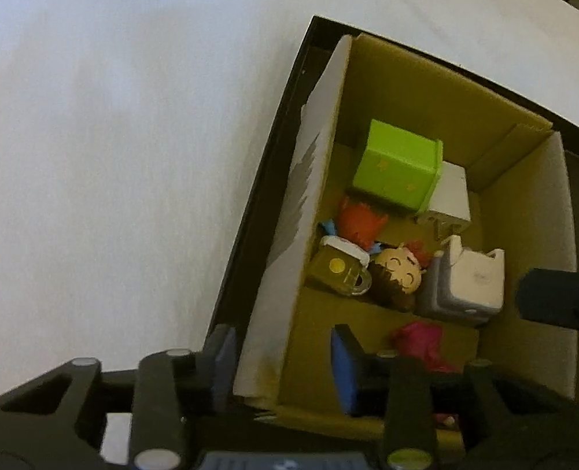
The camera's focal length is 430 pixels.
How far from the camera would you say the spot at pixel (70,181) is?
25.9cm
What's the depth to the spot at pixel (415,402)?
7.8cm
Give the 3D distance separating the spot at pixel (0,198) and the spot at pixel (203,304).
15.9cm
From the spot at pixel (202,89), how far is the spot at pixel (566,33)?
57.3cm
